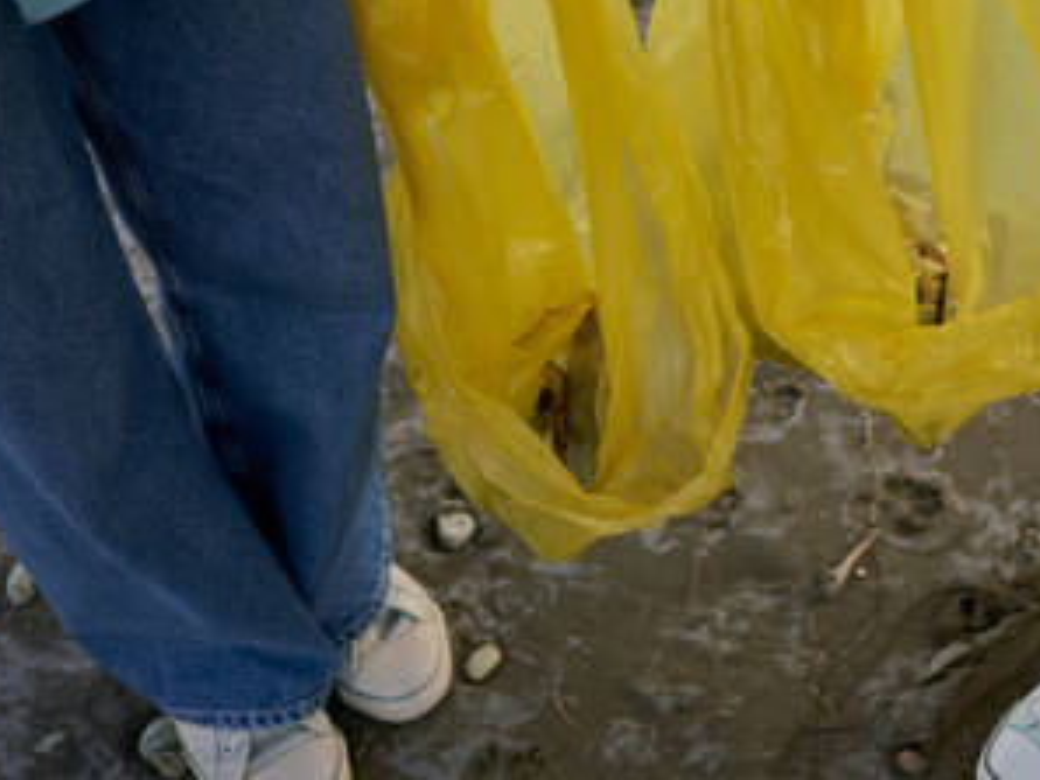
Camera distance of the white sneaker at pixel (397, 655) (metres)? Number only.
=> 1.67
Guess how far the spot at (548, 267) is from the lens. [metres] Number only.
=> 1.63
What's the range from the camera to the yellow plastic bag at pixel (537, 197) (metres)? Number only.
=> 1.59
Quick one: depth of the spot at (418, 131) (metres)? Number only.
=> 1.51
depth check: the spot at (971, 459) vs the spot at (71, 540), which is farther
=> spot at (971, 459)
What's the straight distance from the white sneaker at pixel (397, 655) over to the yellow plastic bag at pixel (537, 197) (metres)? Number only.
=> 0.36
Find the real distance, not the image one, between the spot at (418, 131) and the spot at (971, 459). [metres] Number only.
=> 0.58
